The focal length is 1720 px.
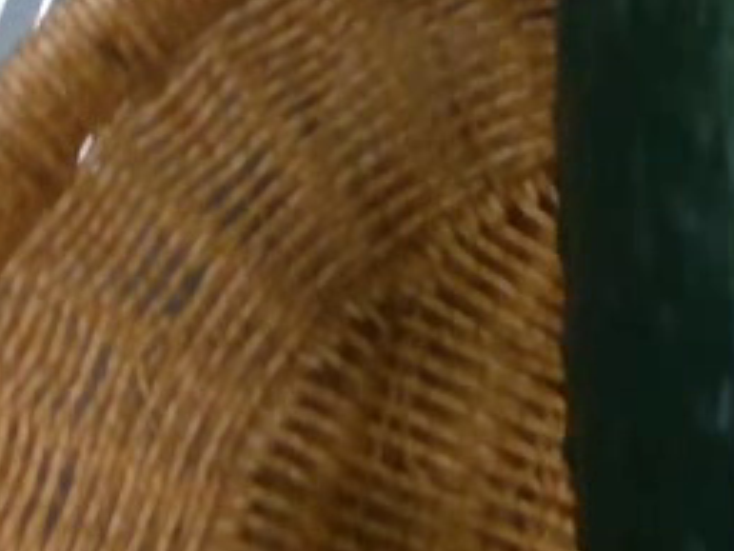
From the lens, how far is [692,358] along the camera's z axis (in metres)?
0.142

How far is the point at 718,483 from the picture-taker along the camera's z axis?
14.2 cm

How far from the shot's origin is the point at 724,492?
0.466ft

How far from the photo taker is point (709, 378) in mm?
142
